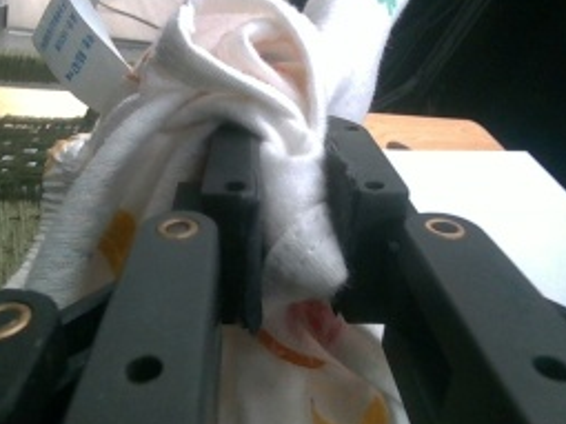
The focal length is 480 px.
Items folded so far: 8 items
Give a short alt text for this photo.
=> Black gripper holding patterned white fabric
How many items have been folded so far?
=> 8 items have been folded so far.
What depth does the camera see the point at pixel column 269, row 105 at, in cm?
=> 10
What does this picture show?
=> A black gripper is pinching a bunched-up white cloth with coloured patterns on it, with a wooden surface and something flat and white behind.
